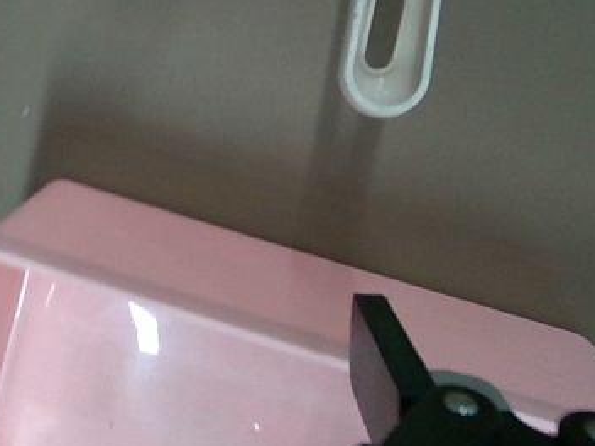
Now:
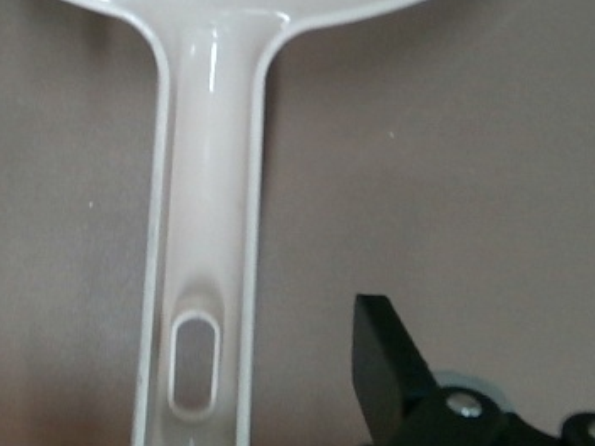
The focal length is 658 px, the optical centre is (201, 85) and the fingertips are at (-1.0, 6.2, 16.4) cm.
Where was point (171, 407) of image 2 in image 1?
[363, 63]
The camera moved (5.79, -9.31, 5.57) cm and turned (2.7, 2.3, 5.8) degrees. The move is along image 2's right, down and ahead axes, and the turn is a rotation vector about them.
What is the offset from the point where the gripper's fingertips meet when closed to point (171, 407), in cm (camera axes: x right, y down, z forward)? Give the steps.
In image 1: (363, 63)
Lens distortion: small
With the camera's turn undone = (363, 63) rotated by (-2.7, -2.3, -5.8) degrees = (334, 79)
Shift in y = 79 - 407 = -328 px
Pixels from centre = 79 - 85 = -6 px
Depth = (focal length * move down - pixels from centre * move ahead) / shift = (658 * (-9.31) - (-6) * 5.57) / (-328) = (-6125.98 - (-33.42)) / (-328) = -6092.56 / (-328) = 18.6 cm
Right of the camera = (x - centre x) * depth / focal length = (171 - 201) * 18.6 / 658 = -0.8 cm
Down from the camera = (y - centre y) * depth / focal length = (407 - 85) * 18.6 / 658 = 9.1 cm
Offset = (right, down, depth) - fingertips = (-0.8, 9.1, 18.6) - (-1.0, 6.2, 16.4) = (0.2, 2.9, 2.2) cm
Would the fingertips close on that exact spot? no
